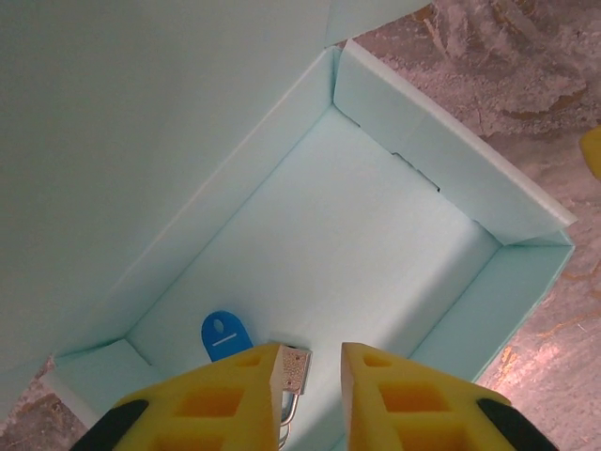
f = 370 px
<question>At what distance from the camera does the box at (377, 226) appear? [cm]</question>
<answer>16.4 cm</answer>
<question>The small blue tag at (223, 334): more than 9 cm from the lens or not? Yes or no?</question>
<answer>yes</answer>
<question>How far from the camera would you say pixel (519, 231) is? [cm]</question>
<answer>13.9 cm</answer>
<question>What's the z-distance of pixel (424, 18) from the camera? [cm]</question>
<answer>17.4 cm</answer>
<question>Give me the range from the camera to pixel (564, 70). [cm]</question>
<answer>16.7 cm</answer>
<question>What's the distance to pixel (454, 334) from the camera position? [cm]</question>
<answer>14.4 cm</answer>
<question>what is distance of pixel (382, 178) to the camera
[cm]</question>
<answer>16.6 cm</answer>
